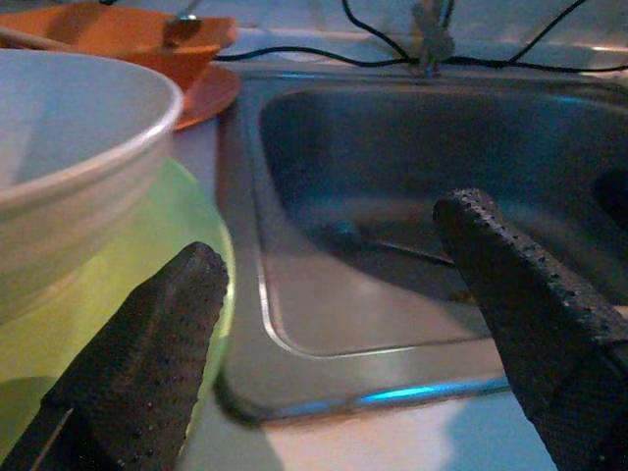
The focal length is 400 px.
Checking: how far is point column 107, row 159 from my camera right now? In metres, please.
0.10
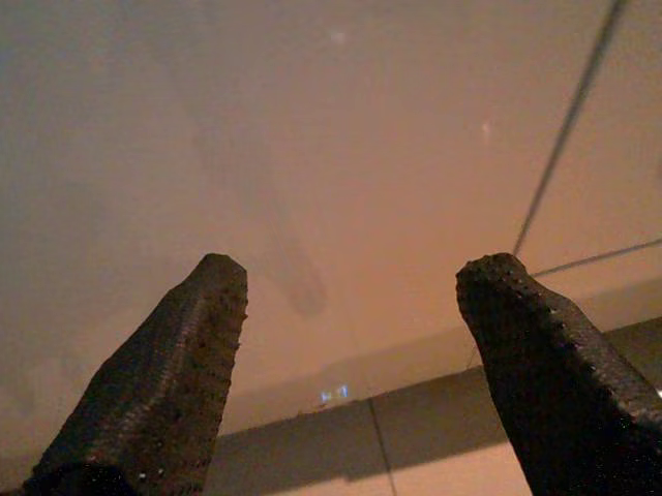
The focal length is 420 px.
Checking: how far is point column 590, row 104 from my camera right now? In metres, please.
0.22
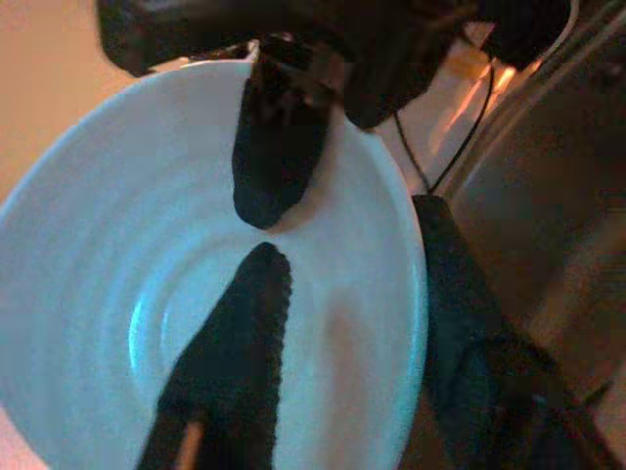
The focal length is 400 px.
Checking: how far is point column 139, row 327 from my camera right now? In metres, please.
0.16
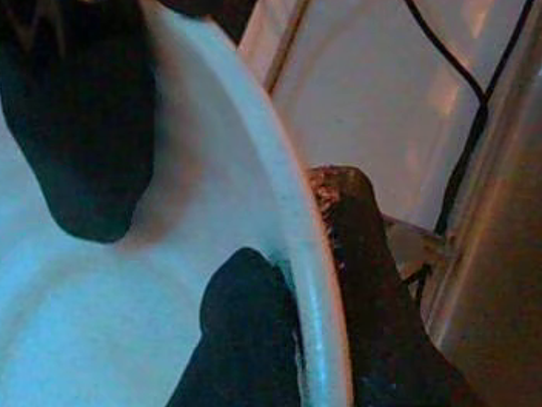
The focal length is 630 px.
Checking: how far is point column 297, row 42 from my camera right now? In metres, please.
0.61
